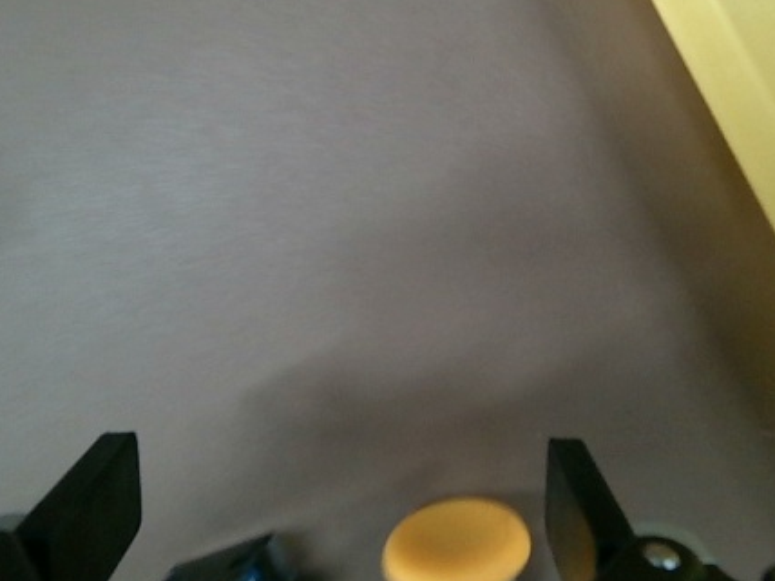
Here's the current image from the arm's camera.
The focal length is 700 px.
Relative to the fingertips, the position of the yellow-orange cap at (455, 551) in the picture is lower.
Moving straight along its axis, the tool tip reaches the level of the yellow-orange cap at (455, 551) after 1.4 centimeters.
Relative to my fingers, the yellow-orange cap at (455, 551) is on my right.
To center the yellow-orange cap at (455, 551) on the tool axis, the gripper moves 2.6 centimeters to the right and 3.3 centimeters down.
